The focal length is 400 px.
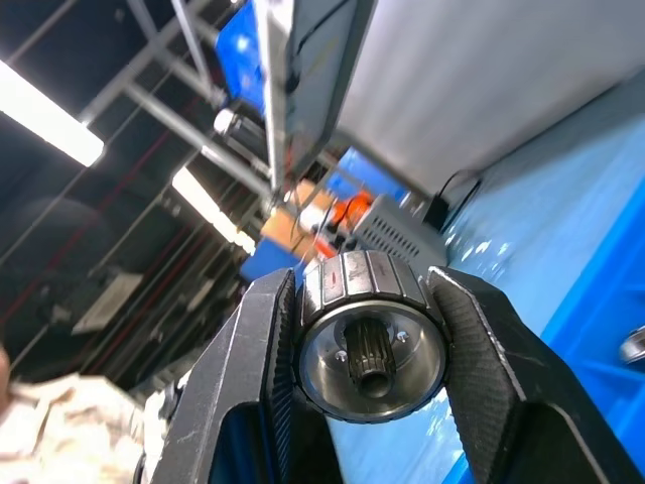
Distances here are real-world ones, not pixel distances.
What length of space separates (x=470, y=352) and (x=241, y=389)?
0.043 m

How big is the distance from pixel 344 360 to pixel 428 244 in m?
0.652

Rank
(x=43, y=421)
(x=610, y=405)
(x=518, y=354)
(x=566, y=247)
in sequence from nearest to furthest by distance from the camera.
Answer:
1. (x=518, y=354)
2. (x=610, y=405)
3. (x=566, y=247)
4. (x=43, y=421)

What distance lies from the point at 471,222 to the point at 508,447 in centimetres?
65.9

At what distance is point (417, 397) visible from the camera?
3.26 inches

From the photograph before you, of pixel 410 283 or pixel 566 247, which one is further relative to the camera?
pixel 566 247

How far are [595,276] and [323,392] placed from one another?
0.211 meters

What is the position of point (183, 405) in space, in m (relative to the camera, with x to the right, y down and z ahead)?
(-0.021, 0.025, 0.061)

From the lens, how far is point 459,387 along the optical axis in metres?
0.081

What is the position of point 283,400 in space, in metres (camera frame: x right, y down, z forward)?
(-0.006, 0.027, 0.068)

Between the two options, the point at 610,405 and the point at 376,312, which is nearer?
the point at 376,312

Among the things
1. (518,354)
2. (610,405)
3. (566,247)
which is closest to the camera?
(518,354)

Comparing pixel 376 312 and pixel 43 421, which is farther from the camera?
pixel 43 421

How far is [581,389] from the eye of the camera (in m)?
0.059

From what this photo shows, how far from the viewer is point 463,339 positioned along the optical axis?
7.8 cm

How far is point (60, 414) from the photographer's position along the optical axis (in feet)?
2.757

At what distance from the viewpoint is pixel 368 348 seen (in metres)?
0.077

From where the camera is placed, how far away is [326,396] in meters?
0.085

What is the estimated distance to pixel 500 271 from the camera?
459 mm

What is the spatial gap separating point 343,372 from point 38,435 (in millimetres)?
993

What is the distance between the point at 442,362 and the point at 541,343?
20 mm

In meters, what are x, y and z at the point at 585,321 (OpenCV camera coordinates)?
(0.149, 0.043, 0.221)

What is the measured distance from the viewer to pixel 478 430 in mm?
71
